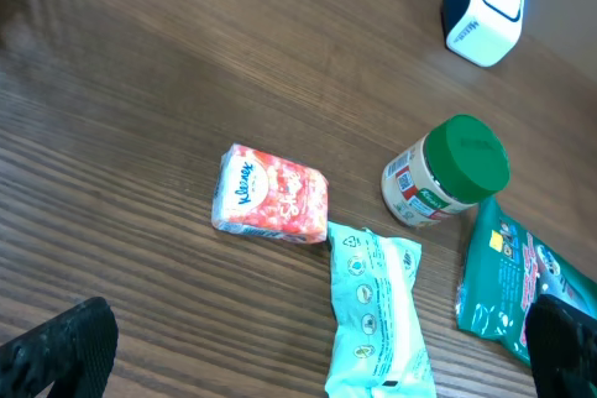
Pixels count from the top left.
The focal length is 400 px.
Does a 1.5 inches opening suffice to grasp the red tissue pack across its width?
No.
need distance the light teal packet located at (375, 313) to the green-lidded jar located at (446, 173)
4.3 inches.
How long would a straight line from the white scanner located at (486, 6) to the red tissue pack located at (271, 194) be?
15.4 inches.
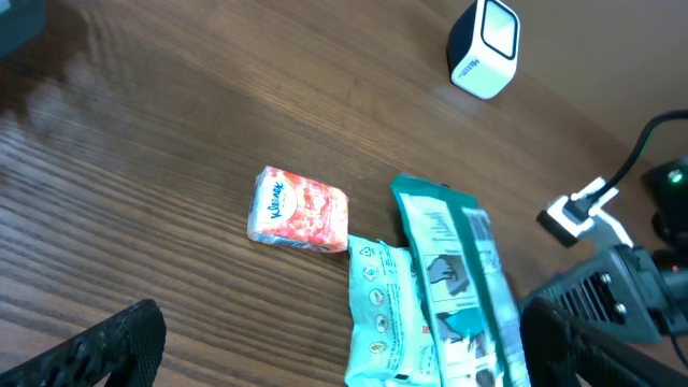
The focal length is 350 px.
need distance the package located at (462, 281) to the scanner located at (485, 45)
13.8 inches.
How long would a straight line from the red tissue pack located at (299, 210) to the mint pack located at (383, 312) be?
3.8 inches.
